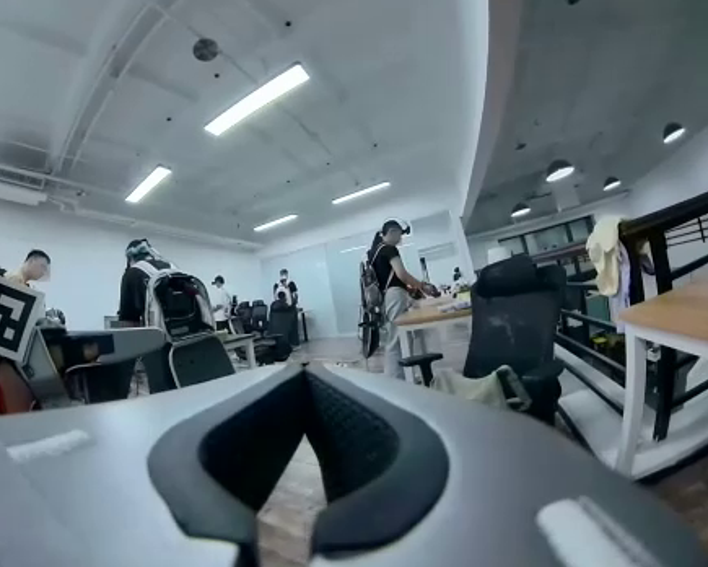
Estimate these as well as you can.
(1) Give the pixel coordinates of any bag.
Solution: (489, 386)
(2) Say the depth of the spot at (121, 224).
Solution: around 3.28m
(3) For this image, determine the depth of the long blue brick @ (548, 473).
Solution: not in frame
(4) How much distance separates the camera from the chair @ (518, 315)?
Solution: around 1.08m
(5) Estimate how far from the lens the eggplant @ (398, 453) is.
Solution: not in this picture
